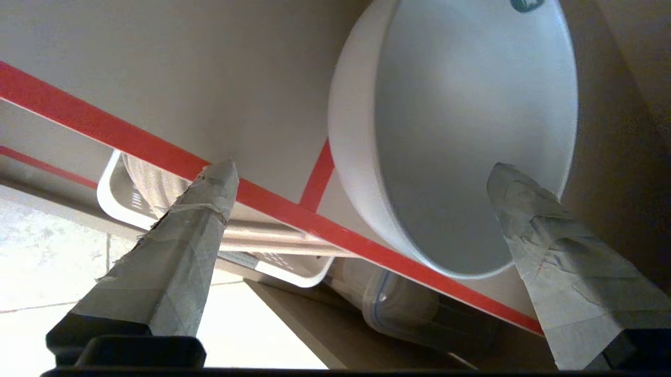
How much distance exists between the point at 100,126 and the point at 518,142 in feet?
0.55

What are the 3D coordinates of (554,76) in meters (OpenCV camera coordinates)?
(0.095, -0.050, 0.144)

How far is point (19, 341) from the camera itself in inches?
18.90

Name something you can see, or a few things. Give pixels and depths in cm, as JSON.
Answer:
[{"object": "red-edged shelf", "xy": [173, 94], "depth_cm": 11.7}, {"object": "white bowl", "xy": [471, 131], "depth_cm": 16.2}]

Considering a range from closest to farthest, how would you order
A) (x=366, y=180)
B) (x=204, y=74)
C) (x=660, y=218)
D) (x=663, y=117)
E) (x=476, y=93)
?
(x=366, y=180), (x=204, y=74), (x=476, y=93), (x=663, y=117), (x=660, y=218)

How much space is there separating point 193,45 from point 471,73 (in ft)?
0.39

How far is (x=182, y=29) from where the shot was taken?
0.12 m

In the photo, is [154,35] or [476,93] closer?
[154,35]

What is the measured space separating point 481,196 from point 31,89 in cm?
16.7

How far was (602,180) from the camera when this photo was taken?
0.32 meters

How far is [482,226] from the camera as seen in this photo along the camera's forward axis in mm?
143

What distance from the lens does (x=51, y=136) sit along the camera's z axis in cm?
41.2

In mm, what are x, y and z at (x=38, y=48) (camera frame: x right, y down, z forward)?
(-85, -42, 97)

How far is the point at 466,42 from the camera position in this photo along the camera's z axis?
14.5 centimetres

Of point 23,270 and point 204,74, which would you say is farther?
point 23,270

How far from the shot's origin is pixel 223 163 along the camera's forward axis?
0.12 meters

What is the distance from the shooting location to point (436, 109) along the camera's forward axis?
0.16 metres

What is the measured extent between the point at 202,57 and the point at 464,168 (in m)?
0.12
